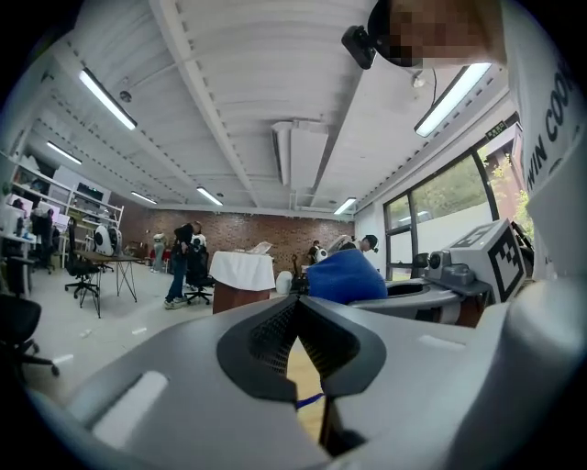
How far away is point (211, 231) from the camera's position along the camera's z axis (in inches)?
166.07

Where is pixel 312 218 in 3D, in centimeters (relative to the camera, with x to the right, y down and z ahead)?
(56.3, -38.5, 456.2)

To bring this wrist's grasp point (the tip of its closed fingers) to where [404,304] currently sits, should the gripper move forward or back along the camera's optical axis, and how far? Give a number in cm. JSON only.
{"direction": "back", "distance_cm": 2.5}

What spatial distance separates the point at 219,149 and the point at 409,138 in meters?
3.200

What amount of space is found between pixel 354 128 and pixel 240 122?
5.355ft

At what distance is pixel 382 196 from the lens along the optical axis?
311.0 centimetres

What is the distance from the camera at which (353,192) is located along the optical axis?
11.295 ft

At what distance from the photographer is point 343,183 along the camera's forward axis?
10.067 ft

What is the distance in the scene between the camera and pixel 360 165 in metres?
2.406

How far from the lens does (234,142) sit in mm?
2017

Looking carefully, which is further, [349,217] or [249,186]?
[349,217]

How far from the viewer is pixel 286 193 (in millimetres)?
3760

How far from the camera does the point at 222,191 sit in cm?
366.4

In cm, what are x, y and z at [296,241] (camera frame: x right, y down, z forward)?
(4.2, 36.2, 434.7)

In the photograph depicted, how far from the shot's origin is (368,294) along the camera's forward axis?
115mm

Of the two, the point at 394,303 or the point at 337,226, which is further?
the point at 337,226

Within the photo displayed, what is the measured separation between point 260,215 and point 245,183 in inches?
61.17

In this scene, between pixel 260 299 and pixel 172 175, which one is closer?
pixel 260 299

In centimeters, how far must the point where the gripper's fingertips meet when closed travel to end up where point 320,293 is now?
2.7

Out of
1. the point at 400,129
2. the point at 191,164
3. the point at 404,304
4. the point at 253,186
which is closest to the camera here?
the point at 404,304

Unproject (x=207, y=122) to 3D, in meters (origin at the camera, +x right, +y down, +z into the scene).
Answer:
(-1.171, -1.444, 1.383)

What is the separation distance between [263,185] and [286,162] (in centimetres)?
146.5

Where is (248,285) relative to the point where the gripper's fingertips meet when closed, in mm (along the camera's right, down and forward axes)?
(-316, 303, 732)

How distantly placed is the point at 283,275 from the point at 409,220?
3.346 m

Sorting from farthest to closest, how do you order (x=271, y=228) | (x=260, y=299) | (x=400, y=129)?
1. (x=271, y=228)
2. (x=400, y=129)
3. (x=260, y=299)

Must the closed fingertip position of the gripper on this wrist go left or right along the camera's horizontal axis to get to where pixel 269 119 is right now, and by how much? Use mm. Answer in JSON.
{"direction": "left", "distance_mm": 371}

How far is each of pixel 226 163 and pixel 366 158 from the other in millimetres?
2751
